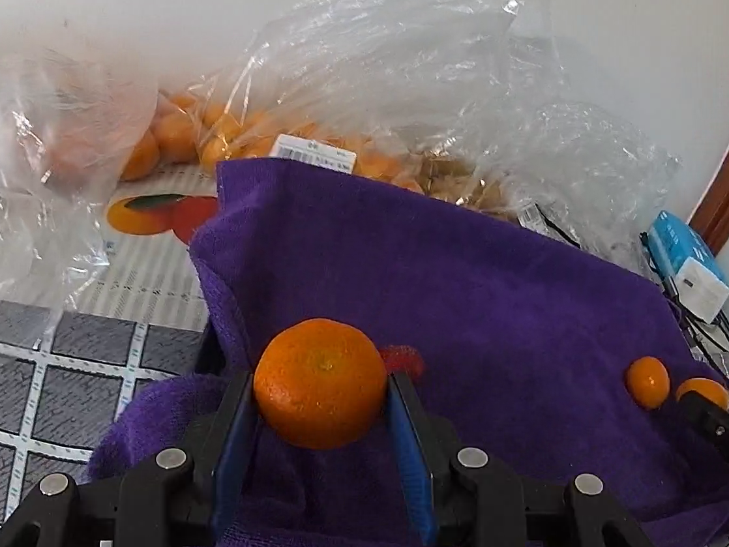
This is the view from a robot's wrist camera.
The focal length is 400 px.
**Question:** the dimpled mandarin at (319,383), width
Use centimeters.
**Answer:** 3.7 centimeters

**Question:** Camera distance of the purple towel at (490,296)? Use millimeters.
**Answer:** 238 millimeters

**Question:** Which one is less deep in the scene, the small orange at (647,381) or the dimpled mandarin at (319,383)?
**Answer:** the dimpled mandarin

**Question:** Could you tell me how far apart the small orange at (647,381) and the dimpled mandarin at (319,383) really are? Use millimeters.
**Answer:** 229 millimeters

